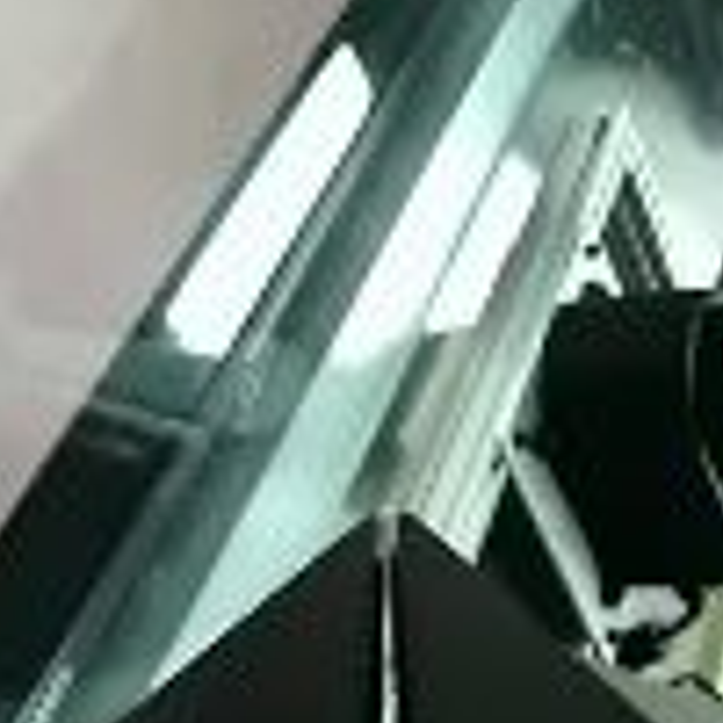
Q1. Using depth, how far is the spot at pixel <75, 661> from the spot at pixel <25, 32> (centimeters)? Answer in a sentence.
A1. In the real scene, the spot at pixel <75, 661> and the spot at pixel <25, 32> are separated by 18.9 centimeters, point to point.

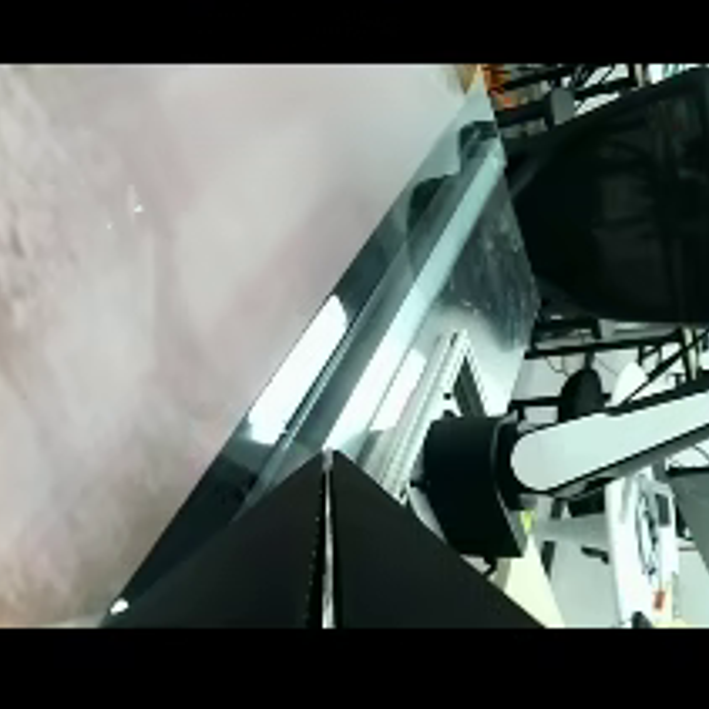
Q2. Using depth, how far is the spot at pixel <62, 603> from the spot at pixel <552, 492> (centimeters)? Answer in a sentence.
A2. In the real scene, the spot at pixel <62, 603> and the spot at pixel <552, 492> are separated by 44.7 centimeters, point to point.

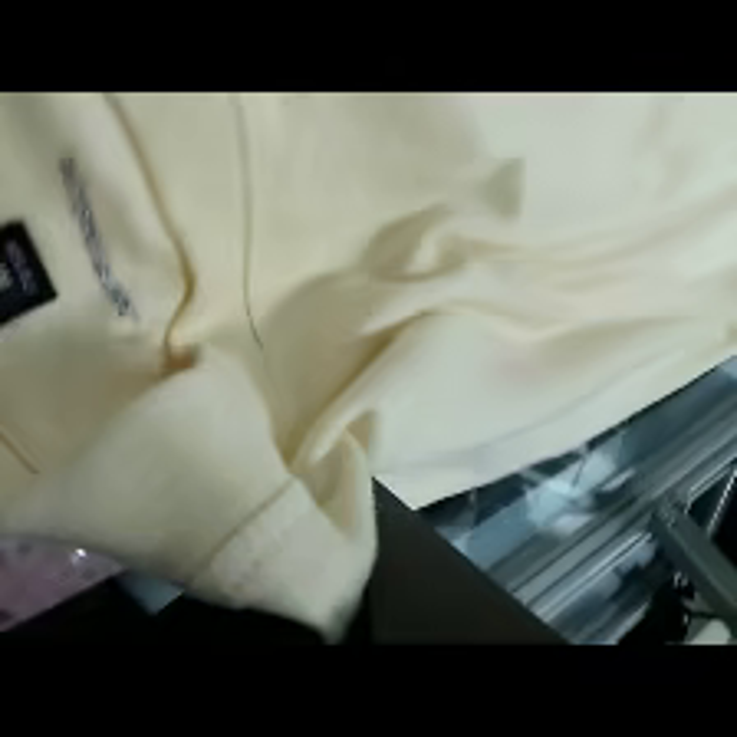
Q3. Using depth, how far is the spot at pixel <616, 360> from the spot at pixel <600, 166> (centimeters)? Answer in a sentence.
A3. In the real scene, the spot at pixel <616, 360> and the spot at pixel <600, 166> are separated by 11.2 centimeters, point to point.

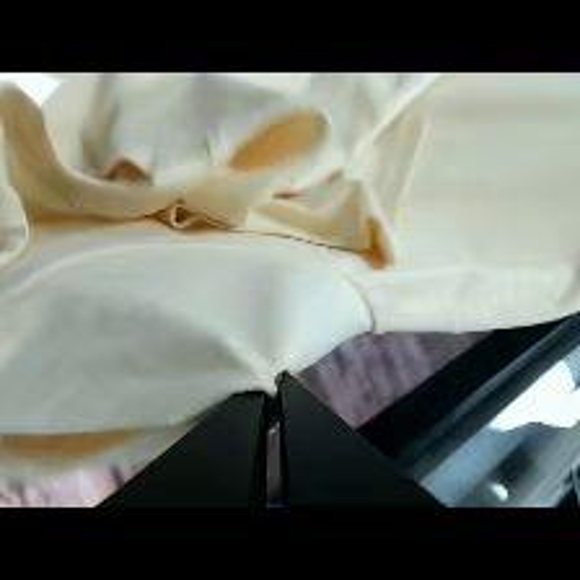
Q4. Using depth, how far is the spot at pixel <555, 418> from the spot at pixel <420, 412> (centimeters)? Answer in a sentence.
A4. In the real scene, the spot at pixel <555, 418> and the spot at pixel <420, 412> are separated by 20.1 centimeters, point to point.

